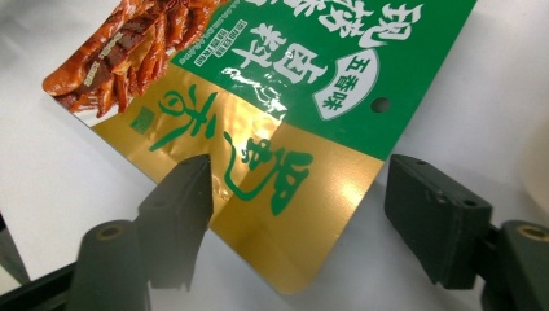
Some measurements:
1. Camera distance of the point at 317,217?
Around 10.8cm.
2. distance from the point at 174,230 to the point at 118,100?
Around 14.0cm.
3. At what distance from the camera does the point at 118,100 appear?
Around 17.4cm.
